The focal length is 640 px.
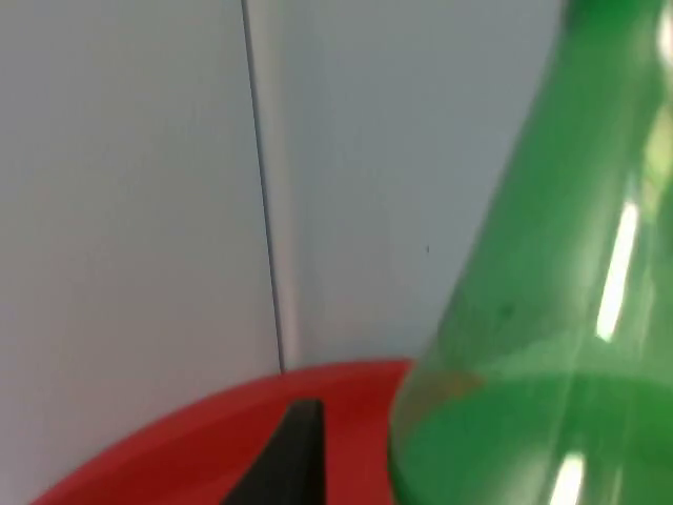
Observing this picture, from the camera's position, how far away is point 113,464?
0.30 meters

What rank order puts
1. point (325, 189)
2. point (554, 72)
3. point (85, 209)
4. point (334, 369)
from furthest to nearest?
point (554, 72), point (334, 369), point (325, 189), point (85, 209)

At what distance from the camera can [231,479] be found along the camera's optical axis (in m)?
0.32

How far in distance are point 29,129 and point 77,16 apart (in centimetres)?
4.8

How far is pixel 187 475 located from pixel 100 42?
19.8cm

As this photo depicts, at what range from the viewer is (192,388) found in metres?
0.34

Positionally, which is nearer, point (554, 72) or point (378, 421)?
point (378, 421)

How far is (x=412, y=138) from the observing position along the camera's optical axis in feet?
1.22

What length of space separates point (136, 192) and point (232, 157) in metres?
0.05

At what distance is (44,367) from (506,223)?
0.29 m

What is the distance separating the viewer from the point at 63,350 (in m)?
0.29

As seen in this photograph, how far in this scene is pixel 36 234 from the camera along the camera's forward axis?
269 mm

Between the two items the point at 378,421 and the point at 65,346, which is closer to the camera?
the point at 65,346

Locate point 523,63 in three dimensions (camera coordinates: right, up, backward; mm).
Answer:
(113, 124, -403)

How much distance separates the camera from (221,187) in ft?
1.02

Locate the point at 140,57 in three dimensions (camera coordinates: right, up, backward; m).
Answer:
(-0.083, 0.086, -0.271)

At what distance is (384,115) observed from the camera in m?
0.35

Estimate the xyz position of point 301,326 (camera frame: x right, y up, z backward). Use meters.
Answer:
(-0.022, -0.036, -0.367)

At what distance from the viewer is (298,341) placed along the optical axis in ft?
1.21

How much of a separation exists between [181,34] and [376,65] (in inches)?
4.24

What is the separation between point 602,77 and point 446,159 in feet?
0.40

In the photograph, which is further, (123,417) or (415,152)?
(415,152)

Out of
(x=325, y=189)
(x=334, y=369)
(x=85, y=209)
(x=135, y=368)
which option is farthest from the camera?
(x=334, y=369)
